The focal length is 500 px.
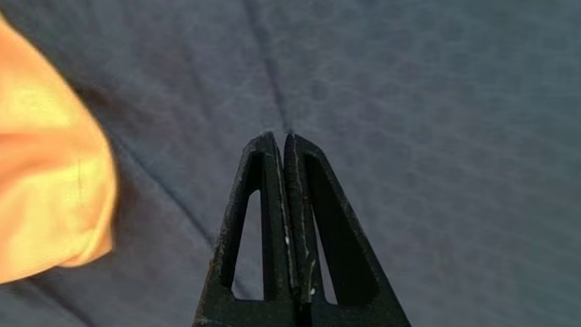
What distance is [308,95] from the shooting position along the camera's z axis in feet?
0.49

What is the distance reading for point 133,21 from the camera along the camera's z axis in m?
0.15

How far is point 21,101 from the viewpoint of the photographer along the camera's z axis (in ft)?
0.46

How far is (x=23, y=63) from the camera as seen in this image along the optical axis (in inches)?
5.35

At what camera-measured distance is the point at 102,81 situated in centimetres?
15.5

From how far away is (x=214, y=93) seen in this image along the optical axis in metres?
0.15

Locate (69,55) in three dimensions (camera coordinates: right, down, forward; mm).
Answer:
(-71, -35, 153)

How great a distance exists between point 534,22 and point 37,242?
15.9 centimetres

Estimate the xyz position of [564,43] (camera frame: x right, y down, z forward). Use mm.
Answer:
(72, -32, 139)

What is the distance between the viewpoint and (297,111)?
151 millimetres

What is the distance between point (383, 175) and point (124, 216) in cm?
8.7

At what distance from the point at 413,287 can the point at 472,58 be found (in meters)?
0.07

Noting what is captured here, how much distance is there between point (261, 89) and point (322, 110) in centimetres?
1.9

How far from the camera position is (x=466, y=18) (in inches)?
5.47

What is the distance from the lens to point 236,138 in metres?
0.15

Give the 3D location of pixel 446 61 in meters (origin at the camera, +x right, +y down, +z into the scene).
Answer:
(0.043, -0.028, 0.141)

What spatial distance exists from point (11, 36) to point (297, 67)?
81 mm

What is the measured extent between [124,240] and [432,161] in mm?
105
